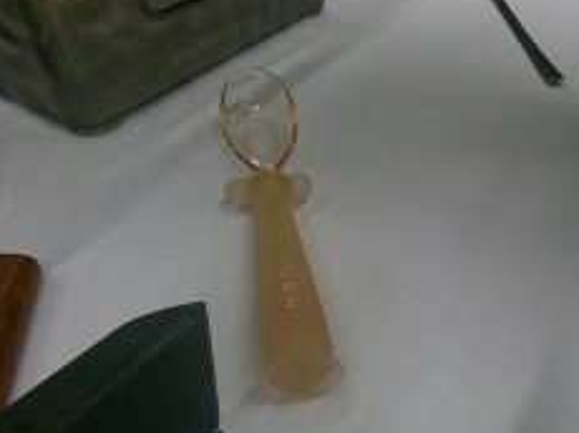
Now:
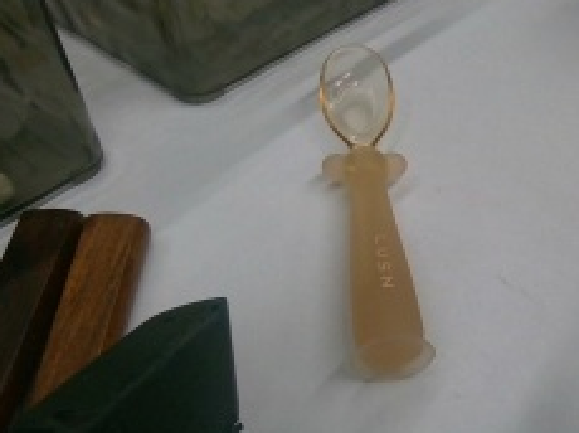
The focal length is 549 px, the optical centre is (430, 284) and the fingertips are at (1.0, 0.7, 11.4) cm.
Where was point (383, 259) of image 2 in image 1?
[287, 279]
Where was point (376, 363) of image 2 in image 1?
[286, 385]
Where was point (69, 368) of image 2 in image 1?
out of view
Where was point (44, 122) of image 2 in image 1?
out of view
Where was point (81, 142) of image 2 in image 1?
out of view
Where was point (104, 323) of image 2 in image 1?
out of view
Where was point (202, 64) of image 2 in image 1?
[95, 95]
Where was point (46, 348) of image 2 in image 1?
out of view
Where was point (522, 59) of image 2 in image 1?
[426, 77]
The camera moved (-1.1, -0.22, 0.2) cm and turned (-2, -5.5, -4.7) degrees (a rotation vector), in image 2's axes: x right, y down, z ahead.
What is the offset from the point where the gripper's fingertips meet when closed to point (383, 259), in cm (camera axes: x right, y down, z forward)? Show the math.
In image 1: (287, 279)
Lens distortion: small
With the camera's turn undone = (287, 279) rotated by (2, 5.5, 4.7) degrees = (344, 251)
Parallax in x = 344 - 383 = -39 px
Pixels from centre = 344 - 430 = -86 px
Depth = (focal length * move right - pixels from centre * move ahead) / parallax = (549 * (-1.1) - (-86) * 0.2) / (-39) = (-603.9 - (-17.2)) / (-39) = -586.7 / (-39) = 15.0 cm
Right of the camera = (x - centre x) * depth / focal length = (383 - 430) * 15.0 / 549 = -1.3 cm
Down from the camera = (y - centre y) * depth / focal length = (259 - 284) * 15.0 / 549 = -0.7 cm
From the fingertips = (right, down, depth) - fingertips = (-1.3, -0.7, 15.0) - (1.0, 0.7, 11.4) = (-2.3, -1.4, 3.6) cm
Would closing now pinch that exact spot? no
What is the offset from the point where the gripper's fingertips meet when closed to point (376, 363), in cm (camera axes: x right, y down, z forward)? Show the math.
In image 1: (286, 385)
Lens distortion: small
With the camera's turn undone = (286, 385) rotated by (2, 5.5, 4.7) degrees = (335, 354)
Parallax in x = 335 - 376 = -41 px
Pixels from centre = 335 - 430 = -95 px
Depth = (focal length * move right - pixels from centre * move ahead) / parallax = (549 * (-1.1) - (-95) * 0.2) / (-41) = (-603.9 - (-19)) / (-41) = -584.9 / (-41) = 14.3 cm
Right of the camera = (x - centre x) * depth / focal length = (376 - 430) * 14.3 / 549 = -1.4 cm
Down from the camera = (y - centre y) * depth / focal length = (363 - 284) * 14.3 / 549 = 2.1 cm
From the fingertips = (right, down, depth) - fingertips = (-1.4, 2.1, 14.3) - (1.0, 0.7, 11.4) = (-2.4, 1.4, 2.9) cm
Would closing now pinch that exact spot? no
